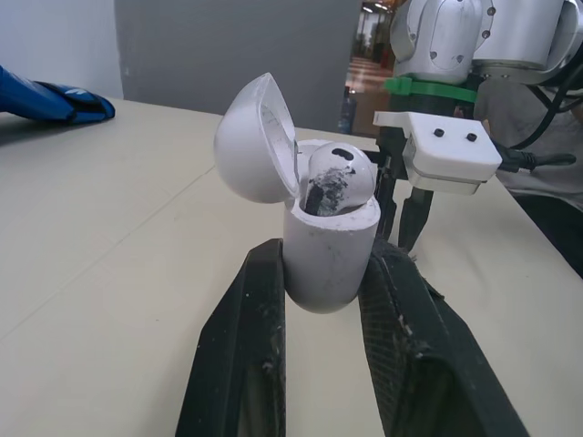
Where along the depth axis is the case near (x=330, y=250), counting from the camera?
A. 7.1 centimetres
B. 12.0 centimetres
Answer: A. 7.1 centimetres
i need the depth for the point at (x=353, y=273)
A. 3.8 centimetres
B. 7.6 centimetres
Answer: B. 7.6 centimetres
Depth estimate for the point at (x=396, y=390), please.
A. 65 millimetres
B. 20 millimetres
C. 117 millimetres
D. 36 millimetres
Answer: A. 65 millimetres
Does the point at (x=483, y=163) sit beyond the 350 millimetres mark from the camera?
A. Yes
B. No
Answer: B. No
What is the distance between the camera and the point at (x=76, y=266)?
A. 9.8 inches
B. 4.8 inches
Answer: A. 9.8 inches
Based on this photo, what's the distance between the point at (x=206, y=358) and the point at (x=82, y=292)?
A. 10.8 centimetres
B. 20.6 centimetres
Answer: B. 20.6 centimetres
